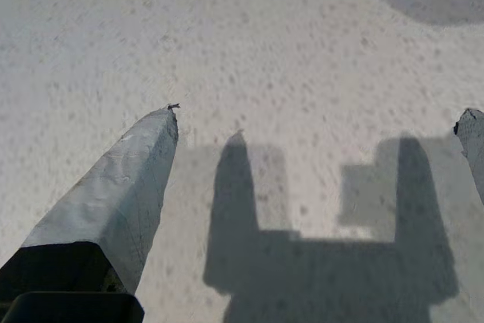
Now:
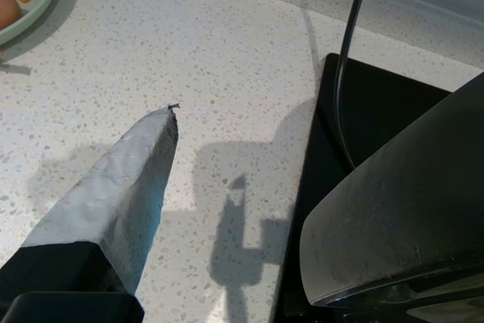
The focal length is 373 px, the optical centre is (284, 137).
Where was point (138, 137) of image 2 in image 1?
on the gripper
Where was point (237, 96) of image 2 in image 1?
out of view
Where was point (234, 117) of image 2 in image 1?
out of view
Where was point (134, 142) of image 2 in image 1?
on the gripper
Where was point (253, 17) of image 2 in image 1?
out of view
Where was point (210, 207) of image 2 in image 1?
out of view
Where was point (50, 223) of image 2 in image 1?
on the gripper
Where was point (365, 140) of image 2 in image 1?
out of view
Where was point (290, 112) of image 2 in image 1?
out of view
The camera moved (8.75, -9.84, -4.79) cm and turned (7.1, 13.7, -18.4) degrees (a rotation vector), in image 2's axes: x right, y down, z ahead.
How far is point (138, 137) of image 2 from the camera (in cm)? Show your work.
Match in image 1: it moves with the camera, so can't triangulate
Depth ≈ 8.2 cm
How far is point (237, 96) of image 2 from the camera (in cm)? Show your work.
Match in image 1: out of view, so can't triangulate
Depth ≈ 32.9 cm
